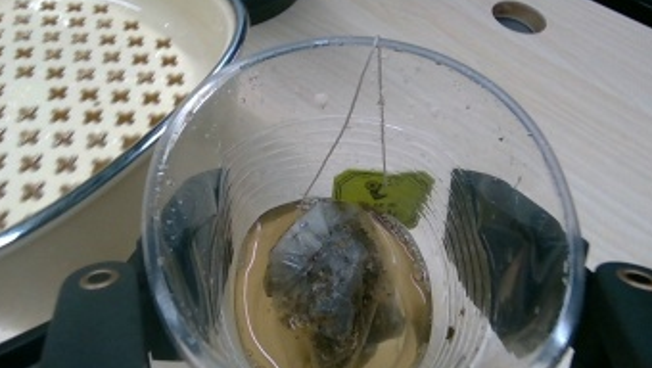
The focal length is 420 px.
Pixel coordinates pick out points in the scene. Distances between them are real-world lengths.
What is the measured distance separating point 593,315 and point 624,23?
43.5cm

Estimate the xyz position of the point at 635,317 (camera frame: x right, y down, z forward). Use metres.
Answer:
(0.045, 0.019, 0.064)

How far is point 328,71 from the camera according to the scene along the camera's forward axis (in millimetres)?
120

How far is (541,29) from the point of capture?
38.5 cm

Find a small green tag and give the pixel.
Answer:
(380, 192)

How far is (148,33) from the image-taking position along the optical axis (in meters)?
0.167

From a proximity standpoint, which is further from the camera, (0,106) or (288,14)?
(288,14)

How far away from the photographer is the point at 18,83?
14.5 centimetres

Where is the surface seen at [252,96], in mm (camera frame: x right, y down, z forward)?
(-21, -25, 115)

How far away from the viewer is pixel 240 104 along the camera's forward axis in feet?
0.373

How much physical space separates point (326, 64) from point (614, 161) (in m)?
0.269

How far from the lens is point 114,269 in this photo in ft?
0.229

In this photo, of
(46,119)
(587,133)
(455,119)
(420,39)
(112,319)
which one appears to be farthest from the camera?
(420,39)

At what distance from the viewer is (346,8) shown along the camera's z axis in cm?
36.3

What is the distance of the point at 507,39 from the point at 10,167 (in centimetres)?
37.0

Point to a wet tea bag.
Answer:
[326, 276]

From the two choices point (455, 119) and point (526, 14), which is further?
point (526, 14)

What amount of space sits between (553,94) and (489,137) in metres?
0.270

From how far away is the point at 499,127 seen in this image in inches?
3.96

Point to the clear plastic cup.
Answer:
(367, 229)
